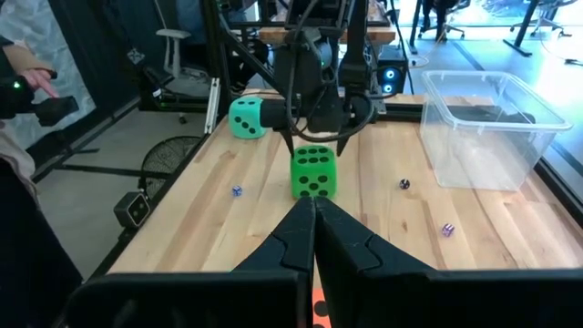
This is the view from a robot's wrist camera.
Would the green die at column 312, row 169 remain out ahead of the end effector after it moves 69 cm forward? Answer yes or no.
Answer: no
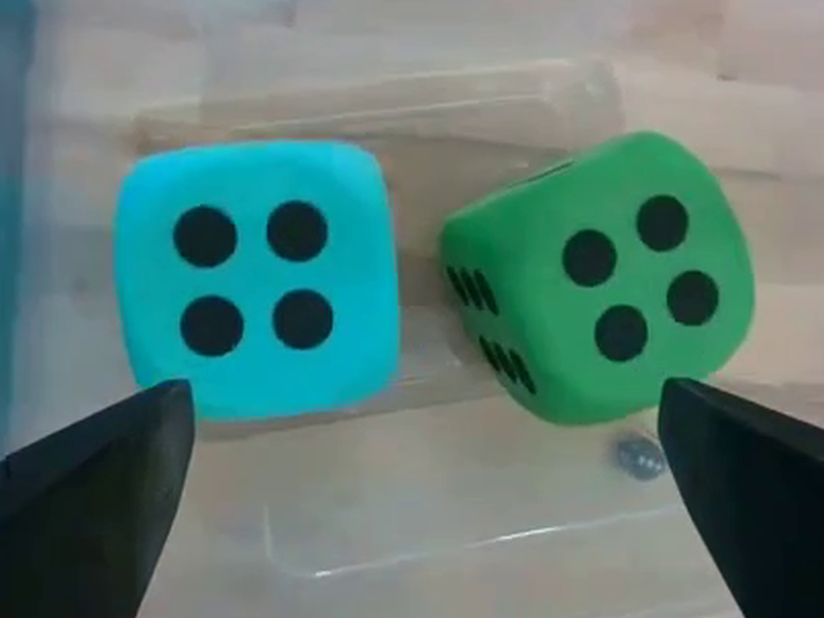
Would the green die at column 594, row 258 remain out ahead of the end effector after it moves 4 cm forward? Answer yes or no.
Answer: yes
